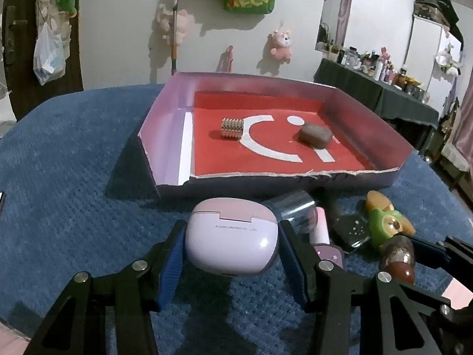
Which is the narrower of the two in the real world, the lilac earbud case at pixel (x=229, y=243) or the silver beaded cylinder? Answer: The silver beaded cylinder
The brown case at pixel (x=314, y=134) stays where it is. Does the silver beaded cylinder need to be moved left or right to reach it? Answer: Right
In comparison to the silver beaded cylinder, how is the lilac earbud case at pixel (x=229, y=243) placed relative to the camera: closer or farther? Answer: Closer
